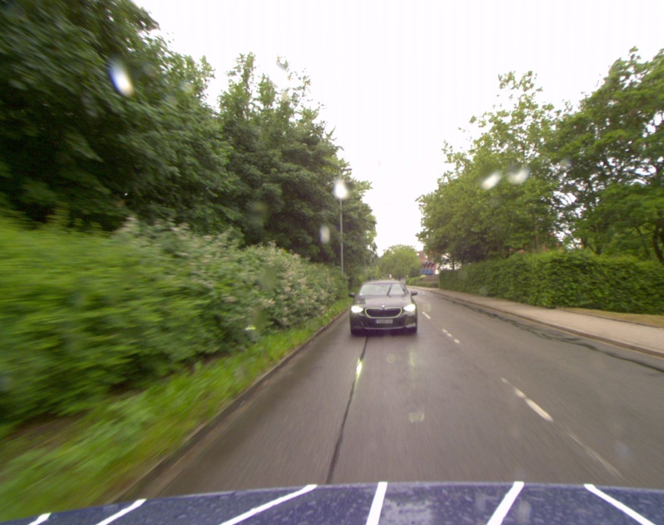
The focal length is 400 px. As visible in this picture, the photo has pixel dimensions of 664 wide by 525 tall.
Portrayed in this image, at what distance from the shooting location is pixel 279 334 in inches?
388

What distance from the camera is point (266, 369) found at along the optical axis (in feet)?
22.8

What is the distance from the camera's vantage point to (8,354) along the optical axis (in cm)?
350

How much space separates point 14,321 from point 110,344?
0.87 m

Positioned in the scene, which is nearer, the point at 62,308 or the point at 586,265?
the point at 62,308

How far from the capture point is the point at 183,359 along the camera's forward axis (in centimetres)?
574

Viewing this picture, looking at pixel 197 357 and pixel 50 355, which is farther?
pixel 197 357

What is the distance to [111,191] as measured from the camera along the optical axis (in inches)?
465

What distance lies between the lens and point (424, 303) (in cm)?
2544

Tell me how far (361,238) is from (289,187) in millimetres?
15163

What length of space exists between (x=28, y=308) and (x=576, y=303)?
17.9 m

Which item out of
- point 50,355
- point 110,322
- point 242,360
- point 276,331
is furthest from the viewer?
point 276,331

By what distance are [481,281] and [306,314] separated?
19769 millimetres

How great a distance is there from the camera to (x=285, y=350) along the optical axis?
340 inches

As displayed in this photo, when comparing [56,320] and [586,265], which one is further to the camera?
[586,265]

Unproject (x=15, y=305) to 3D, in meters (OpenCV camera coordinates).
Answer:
(-2.73, 0.39, 3.94)

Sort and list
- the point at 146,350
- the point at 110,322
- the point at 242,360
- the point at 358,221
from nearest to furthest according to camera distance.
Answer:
the point at 110,322, the point at 146,350, the point at 242,360, the point at 358,221

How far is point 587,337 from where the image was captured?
9698 millimetres

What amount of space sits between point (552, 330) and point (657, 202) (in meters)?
10.6

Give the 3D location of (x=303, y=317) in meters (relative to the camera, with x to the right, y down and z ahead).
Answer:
(-0.73, 1.58, 11.60)

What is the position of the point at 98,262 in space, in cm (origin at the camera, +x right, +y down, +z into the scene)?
(-311, 2, 599)

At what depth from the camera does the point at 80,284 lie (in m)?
4.83

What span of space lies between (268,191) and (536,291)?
1303 centimetres
